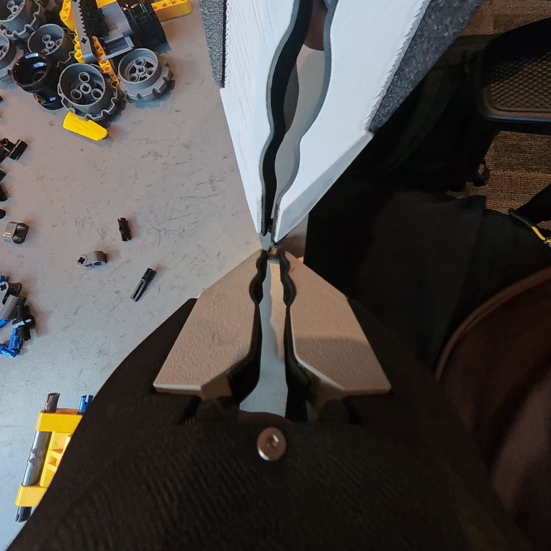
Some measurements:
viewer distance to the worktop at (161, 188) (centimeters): 17.2
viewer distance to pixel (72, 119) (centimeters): 18.0
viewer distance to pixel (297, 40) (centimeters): 8.6
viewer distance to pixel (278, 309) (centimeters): 15.0
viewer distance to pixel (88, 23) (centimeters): 18.4
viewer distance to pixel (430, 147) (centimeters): 57.8
